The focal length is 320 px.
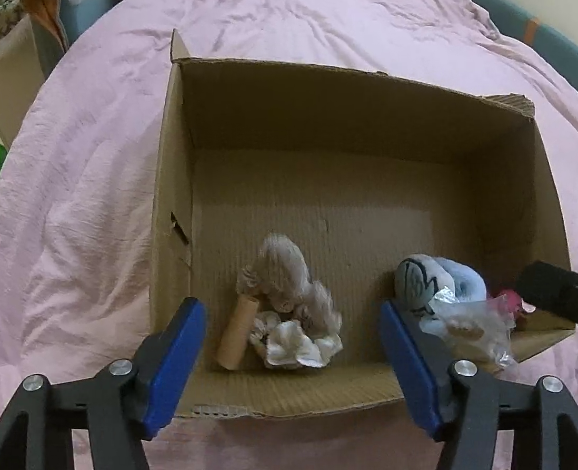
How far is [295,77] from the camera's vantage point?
177 mm

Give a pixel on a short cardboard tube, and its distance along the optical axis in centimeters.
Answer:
(237,327), 21.4 centimeters

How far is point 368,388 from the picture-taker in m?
0.162

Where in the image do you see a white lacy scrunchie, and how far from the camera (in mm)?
[292, 343], 198 mm

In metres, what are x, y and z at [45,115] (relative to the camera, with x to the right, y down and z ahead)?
(-0.277, -0.130, 0.272)

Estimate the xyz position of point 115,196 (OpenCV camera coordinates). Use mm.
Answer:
(-162, -34, 271)

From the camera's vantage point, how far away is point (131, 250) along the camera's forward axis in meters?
0.250

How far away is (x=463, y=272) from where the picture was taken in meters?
0.208

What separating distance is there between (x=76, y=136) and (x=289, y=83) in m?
0.253

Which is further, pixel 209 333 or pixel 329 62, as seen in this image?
pixel 329 62

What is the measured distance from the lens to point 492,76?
661mm

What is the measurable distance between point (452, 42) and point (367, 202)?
0.904m

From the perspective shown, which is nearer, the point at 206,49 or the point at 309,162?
the point at 309,162

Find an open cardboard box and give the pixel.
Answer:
(171, 196)

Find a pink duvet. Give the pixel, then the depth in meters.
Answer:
[76, 154], 0.281 meters

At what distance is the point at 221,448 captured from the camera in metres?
0.174

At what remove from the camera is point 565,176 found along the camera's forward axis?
0.423 meters

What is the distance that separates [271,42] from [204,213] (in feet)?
1.491

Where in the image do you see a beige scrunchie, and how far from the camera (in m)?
(292, 280), 0.203 m

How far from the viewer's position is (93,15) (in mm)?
367

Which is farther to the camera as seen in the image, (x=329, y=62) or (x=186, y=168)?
(x=329, y=62)

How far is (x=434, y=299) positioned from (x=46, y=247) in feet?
1.036
